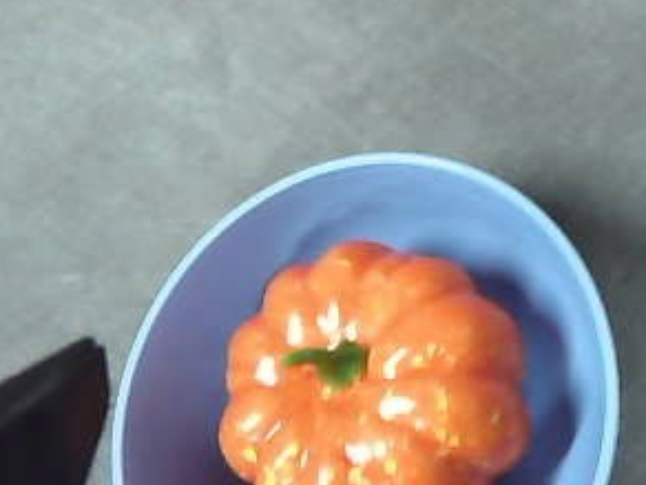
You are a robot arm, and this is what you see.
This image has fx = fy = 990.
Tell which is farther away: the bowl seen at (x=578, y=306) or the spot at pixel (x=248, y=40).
the spot at pixel (x=248, y=40)

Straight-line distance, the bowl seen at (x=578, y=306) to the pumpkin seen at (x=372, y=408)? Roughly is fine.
approximately 61 mm

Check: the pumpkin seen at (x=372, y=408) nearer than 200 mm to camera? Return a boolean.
false

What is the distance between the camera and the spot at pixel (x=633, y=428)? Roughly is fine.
approximately 282 mm

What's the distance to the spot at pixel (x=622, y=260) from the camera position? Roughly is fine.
approximately 299 mm

